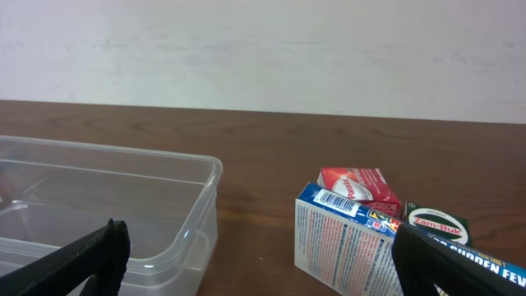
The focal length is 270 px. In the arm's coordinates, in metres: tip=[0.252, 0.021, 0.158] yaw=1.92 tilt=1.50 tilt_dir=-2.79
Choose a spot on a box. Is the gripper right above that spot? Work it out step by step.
Box: pixel (358, 183)
Spot straight below the gripper: below the image
Error right in the image: about 0.117 m
Error up in the image: about 0.204 m
Image right, in the arm's axes = (cos(yaw), sin(yaw)) = (cos(1.92), sin(1.92)) = (-0.342, 0.940)
Image up, in the arm's axes = (-sin(yaw), cos(yaw)) = (-0.940, -0.342)
Move = error right * image right + error up * image up = 0.117 * (-0.342, 0.940) + 0.204 * (-0.940, -0.342) = (-0.232, 0.040) m
Target = tip + move = (0.252, 0.021) + (-0.232, 0.040) = (0.020, 0.061) m
Length of the move = sqrt((-0.232)^2 + 0.040^2) = 0.235 m
Lined up (within 0.02 m)? 0.235 >= 0.02, so no
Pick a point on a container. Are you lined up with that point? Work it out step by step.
Container: pixel (76, 184)
Spot straight below the gripper: below the image
Error right in the image: about -0.218 m
Error up in the image: about 0.178 m
Image right, in the arm's axes = (cos(yaw), sin(yaw)) = (cos(1.92), sin(1.92)) = (-0.342, 0.940)
Image up, in the arm's axes = (-sin(yaw), cos(yaw)) = (-0.940, -0.342)
Move = error right * image right + error up * image up = -0.218 * (-0.342, 0.940) + 0.178 * (-0.940, -0.342) = (-0.093, -0.266) m
Target = tip + move = (0.252, 0.021) + (-0.093, -0.266) = (0.159, -0.245) m
Length of the move = sqrt((-0.093)^2 + (-0.266)^2) = 0.282 m
Lined up (within 0.02 m)? 0.282 >= 0.02, so no
